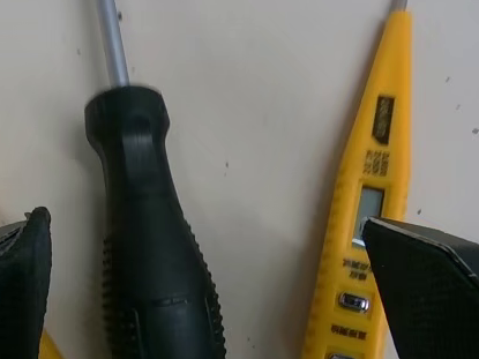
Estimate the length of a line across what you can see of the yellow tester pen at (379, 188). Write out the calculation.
True size ≈ 1.9 cm
Opposite edges: (335, 182), (406, 193)
Apparent size = √((406 - 335)² + (193 - 182)²) = 72 px
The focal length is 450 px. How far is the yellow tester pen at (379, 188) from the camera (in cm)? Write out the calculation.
Distance from the camera = focal length × true size / apparent size = 450 × 1.9 / 72 = 11.9 cm
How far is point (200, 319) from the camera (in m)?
0.104
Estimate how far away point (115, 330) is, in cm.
10.4
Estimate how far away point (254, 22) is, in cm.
13.3
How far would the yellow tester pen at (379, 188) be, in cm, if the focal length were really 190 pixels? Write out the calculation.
Distance from the camera = focal length × true size / apparent size = 190 × 1.9 / 72 = 5.0 cm
